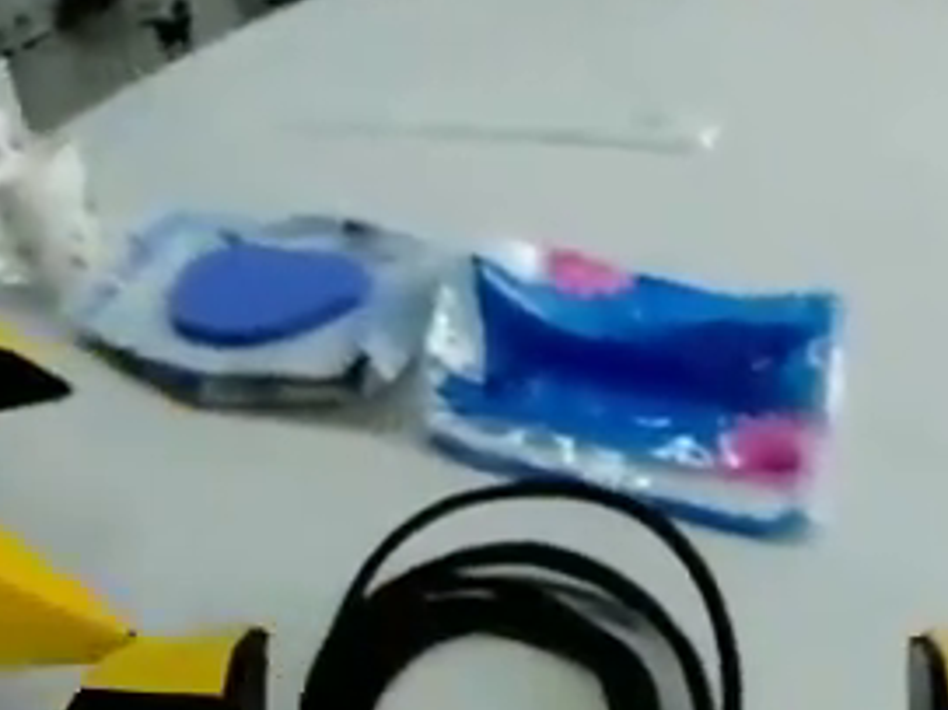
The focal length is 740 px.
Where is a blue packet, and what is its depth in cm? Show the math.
Location: (687, 396)
Edges: (429, 355), (829, 419)
Apparent size = √((829 − 429)² + (419 − 355)²) = 405 px
True size ≈ 13.4 cm
Distance = focal length × true size / apparent size = 740 × 13.4 / 405 = 24.5 cm
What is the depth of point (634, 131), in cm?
45.1
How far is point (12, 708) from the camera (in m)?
0.159
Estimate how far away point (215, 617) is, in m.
0.193
